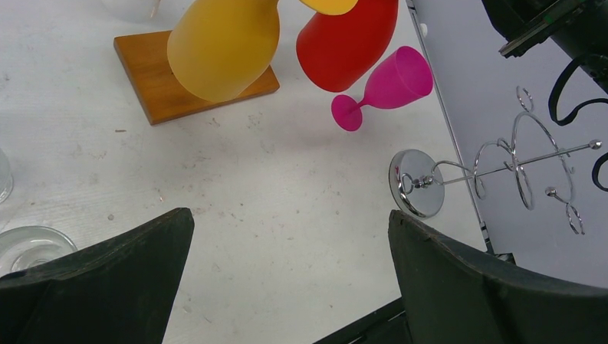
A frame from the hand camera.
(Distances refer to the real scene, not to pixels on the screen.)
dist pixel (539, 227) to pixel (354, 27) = 71 cm
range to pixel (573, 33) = 25 cm
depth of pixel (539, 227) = 75 cm
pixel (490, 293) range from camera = 7 cm
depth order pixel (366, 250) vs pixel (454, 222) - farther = pixel (454, 222)
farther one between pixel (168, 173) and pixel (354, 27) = pixel (168, 173)
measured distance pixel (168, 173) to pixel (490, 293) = 43 cm
